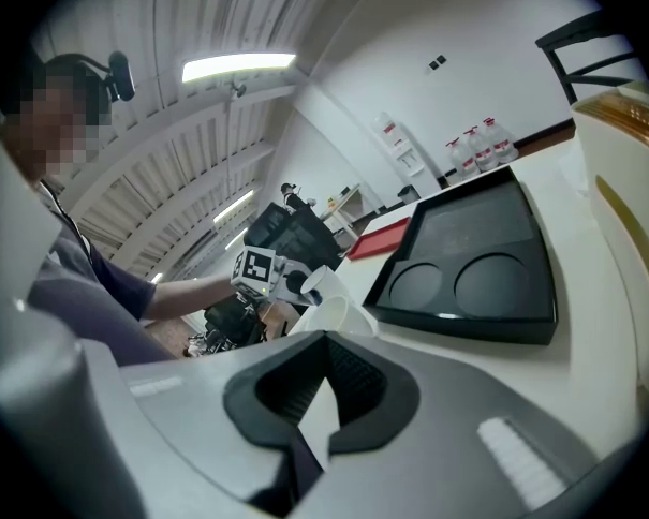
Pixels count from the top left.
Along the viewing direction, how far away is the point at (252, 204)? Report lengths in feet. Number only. 14.8
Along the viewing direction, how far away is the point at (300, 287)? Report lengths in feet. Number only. 1.2
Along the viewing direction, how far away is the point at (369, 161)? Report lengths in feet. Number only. 7.3
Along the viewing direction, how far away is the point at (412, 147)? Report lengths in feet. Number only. 5.1
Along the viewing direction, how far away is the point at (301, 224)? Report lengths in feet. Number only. 3.0
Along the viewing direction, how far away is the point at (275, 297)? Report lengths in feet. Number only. 1.1
